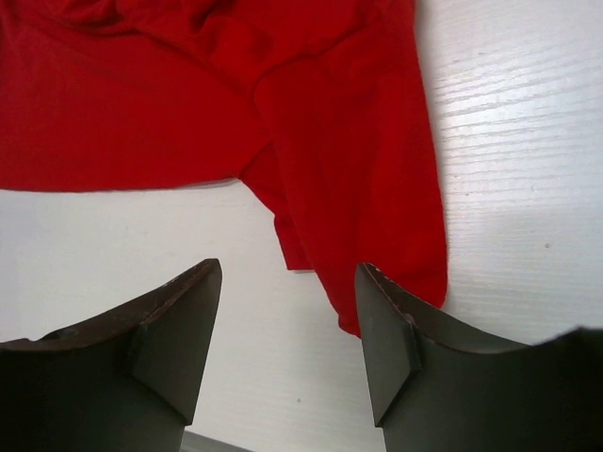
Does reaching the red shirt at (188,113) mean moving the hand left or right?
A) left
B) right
A
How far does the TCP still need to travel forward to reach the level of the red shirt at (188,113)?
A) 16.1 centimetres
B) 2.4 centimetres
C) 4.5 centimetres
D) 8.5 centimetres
A
